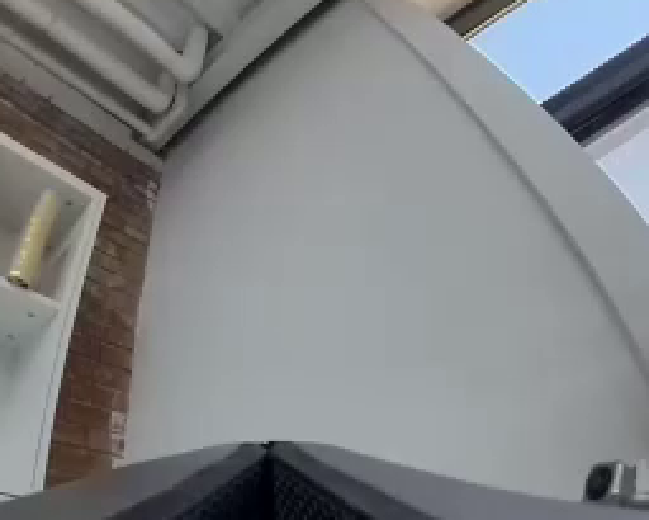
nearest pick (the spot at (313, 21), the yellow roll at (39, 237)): the yellow roll at (39, 237)
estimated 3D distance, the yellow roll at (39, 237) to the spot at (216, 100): 1.219 meters
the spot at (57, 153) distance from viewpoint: 1.108 meters
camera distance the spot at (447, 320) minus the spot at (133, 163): -0.869 meters
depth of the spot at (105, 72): 1.093 meters
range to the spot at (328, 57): 1.159 meters
